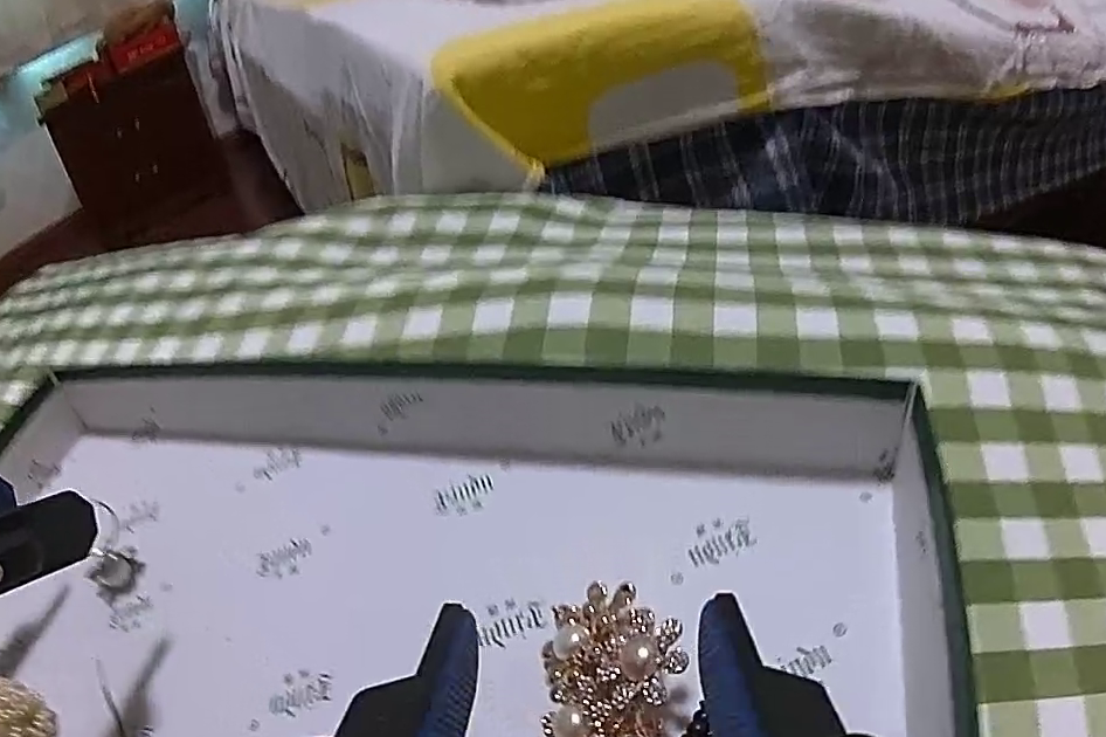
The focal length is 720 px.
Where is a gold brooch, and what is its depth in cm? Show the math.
Position in the image: (609, 660)
Edge pixels: (550, 691), (666, 691)
Size in the image = 666 − 550 = 116 px
Physical size ≈ 2.7 cm
Distance from the camera = focal length × physical size / size in the image = 720 × 2.7 / 116 = 16.8 cm
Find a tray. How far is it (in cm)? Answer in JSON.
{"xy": [298, 518], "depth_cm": 21.6}
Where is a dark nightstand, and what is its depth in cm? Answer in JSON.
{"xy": [136, 143], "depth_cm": 160.2}
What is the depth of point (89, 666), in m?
0.183
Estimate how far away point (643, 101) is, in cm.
40.7
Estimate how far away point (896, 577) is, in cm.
17.3
